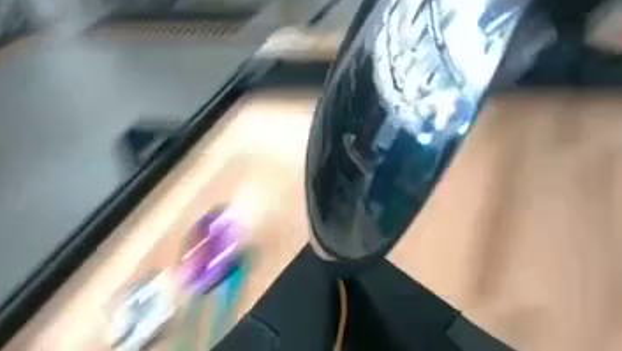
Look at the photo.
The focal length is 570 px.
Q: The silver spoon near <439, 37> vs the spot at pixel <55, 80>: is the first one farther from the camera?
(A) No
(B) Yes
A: A
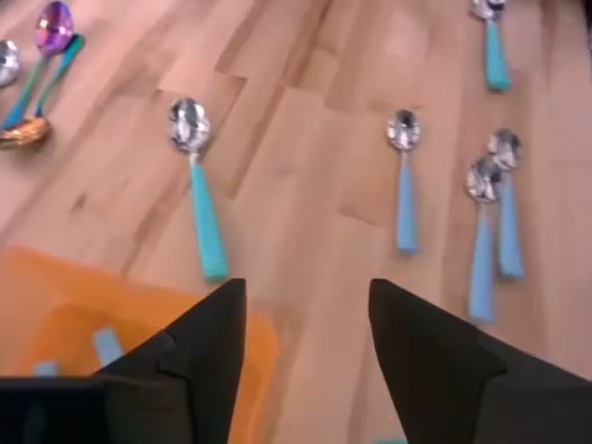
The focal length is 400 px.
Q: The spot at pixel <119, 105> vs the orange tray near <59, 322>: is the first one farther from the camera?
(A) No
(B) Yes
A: B
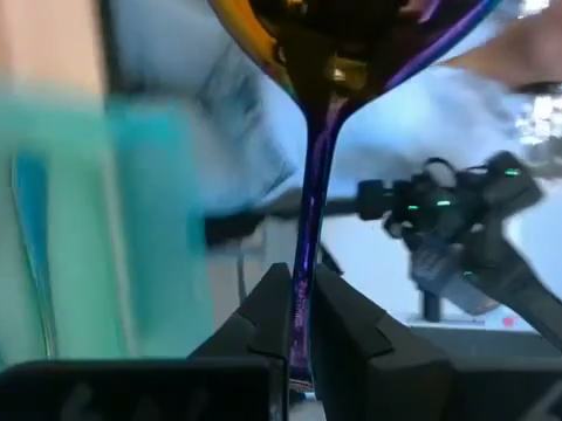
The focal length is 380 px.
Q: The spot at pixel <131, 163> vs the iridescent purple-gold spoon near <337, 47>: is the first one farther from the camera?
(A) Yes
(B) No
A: A
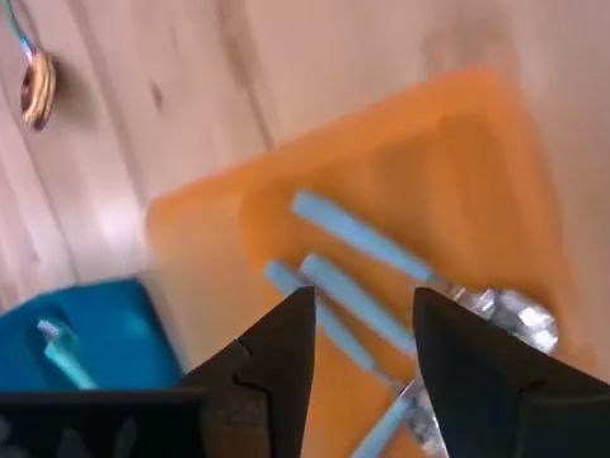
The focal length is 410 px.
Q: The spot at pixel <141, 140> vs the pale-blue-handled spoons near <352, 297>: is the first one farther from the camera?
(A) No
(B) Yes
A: B
